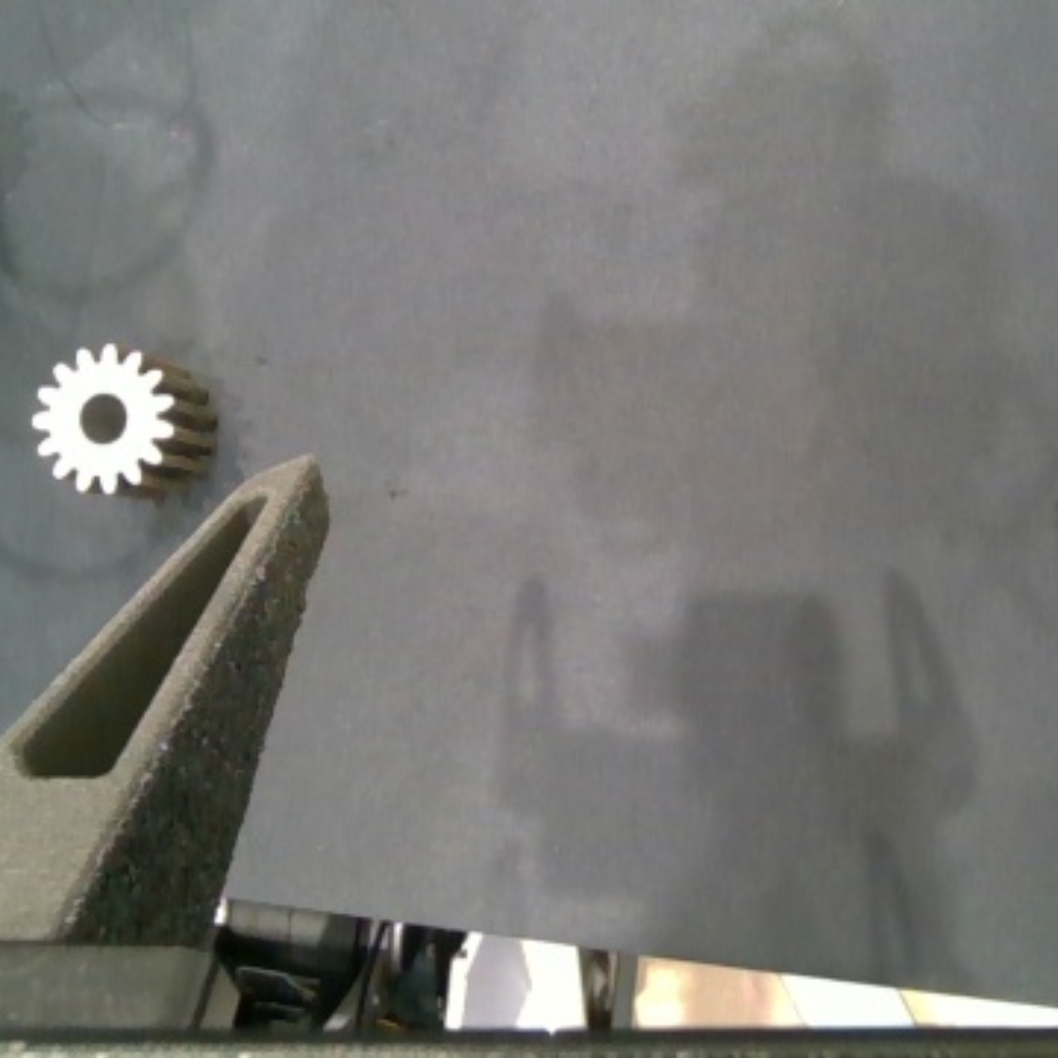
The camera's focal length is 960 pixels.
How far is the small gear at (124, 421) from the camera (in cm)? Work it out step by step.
Real size ~ 3.9 cm
Edge pixels: (116, 490), (133, 353)
Size in pixels = sqrt((133 - 116)**2 + (490 - 353)**2) = 138 px
Distance = focal length * real size / size in pixels = 960 * 3.9 / 138 = 27.1 cm
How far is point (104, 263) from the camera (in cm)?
29.6
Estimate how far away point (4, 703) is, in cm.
29.1
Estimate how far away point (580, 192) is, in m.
0.28
